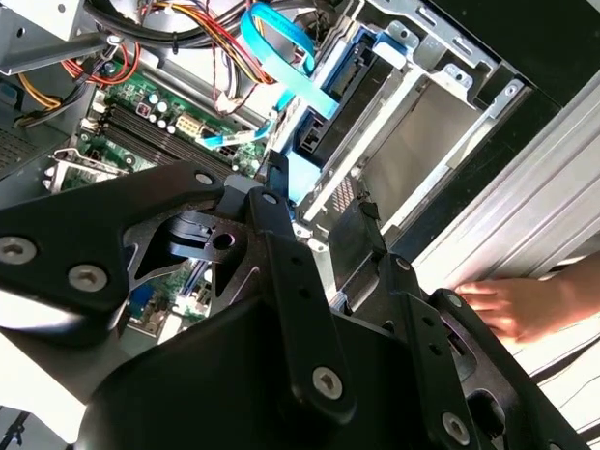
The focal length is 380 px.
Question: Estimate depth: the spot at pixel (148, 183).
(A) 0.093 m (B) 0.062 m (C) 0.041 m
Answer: A

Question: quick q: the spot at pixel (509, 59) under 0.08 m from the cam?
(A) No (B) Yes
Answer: A

